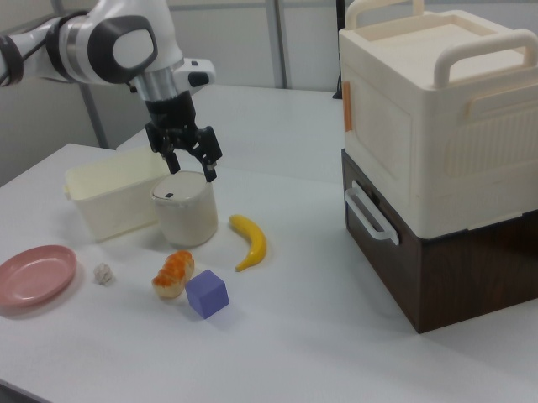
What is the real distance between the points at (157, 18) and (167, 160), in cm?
27.1
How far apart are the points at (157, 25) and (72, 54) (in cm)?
13.1
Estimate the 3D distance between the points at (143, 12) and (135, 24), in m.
0.035
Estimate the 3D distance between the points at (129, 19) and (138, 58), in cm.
5.3
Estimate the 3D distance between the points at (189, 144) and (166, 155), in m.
0.084
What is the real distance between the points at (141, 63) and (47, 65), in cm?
14.2
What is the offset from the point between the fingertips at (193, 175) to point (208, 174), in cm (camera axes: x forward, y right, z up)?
-4.1, 3.3, 0.1
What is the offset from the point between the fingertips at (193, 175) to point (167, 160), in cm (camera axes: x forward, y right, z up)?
0.1, -4.8, 2.8
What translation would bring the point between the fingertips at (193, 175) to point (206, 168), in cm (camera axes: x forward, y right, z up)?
-4.9, 2.9, 1.1
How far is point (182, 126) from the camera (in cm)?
85.5
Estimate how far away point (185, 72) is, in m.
0.802
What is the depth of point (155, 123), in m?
0.850
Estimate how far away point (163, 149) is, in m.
0.914
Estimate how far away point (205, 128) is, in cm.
84.9
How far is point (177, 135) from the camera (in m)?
0.877
